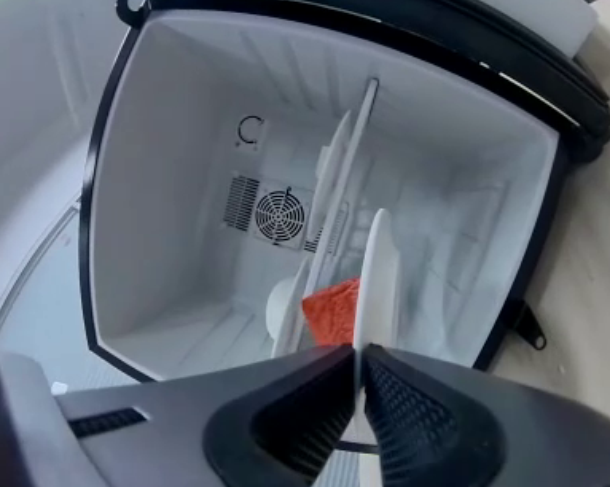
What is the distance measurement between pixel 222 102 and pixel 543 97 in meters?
0.408

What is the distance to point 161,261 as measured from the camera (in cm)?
35.2

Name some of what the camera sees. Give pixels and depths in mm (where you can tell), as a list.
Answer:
- wire shelf [343, 169]
- plate [370, 290]
- fan [279, 214]: 393 mm
- red food [332, 309]

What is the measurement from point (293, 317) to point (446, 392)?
0.638 ft

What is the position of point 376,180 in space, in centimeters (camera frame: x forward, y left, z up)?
(36.6, -11.3, 10.2)

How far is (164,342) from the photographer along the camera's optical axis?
1.005 ft

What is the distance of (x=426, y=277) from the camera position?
1.126ft

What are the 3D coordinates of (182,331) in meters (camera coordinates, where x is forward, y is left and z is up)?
(0.337, 0.180, -0.126)

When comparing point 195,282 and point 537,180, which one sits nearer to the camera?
point 537,180

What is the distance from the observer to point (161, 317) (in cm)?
35.0

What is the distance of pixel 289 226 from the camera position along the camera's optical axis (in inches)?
15.63

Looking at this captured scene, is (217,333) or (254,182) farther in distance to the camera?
(254,182)

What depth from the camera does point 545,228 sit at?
15.1 centimetres

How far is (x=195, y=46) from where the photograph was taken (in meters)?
0.218

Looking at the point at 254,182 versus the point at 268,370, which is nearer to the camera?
the point at 268,370

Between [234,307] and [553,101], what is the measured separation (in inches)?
20.00

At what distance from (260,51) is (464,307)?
0.346 meters

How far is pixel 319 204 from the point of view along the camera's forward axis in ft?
0.694
